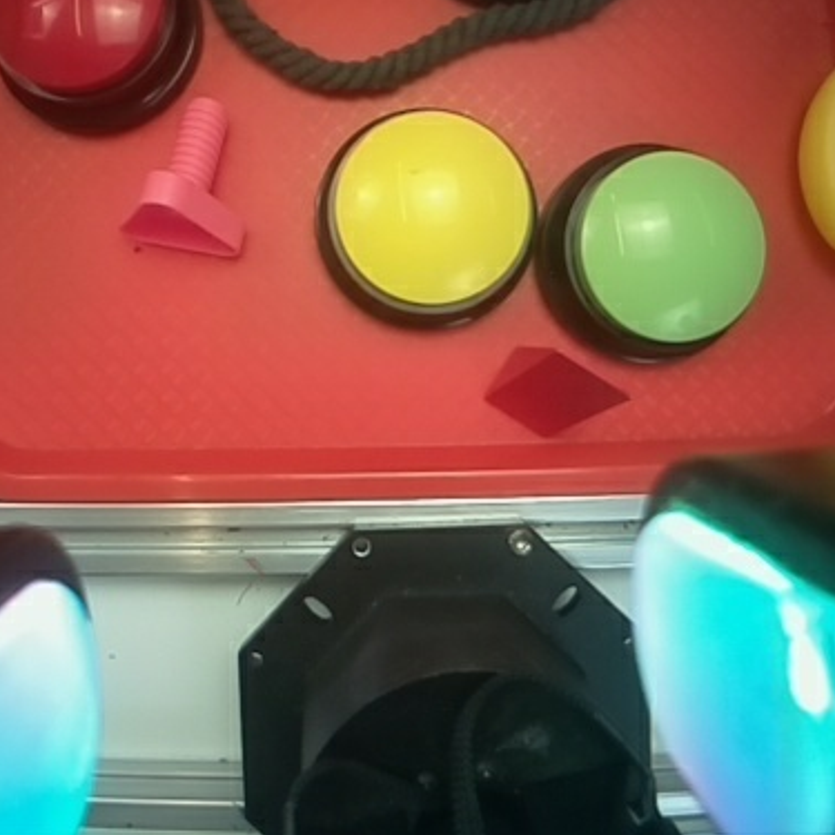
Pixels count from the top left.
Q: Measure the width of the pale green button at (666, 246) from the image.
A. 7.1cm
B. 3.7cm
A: A. 7.1cm
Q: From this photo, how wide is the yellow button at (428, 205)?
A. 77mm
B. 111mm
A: A. 77mm
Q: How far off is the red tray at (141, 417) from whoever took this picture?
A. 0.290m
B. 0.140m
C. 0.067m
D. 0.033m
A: A. 0.290m
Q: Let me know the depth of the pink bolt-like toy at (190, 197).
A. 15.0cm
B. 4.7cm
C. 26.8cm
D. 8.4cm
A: C. 26.8cm
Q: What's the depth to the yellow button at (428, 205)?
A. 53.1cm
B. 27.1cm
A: B. 27.1cm
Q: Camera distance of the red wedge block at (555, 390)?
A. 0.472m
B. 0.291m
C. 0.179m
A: B. 0.291m
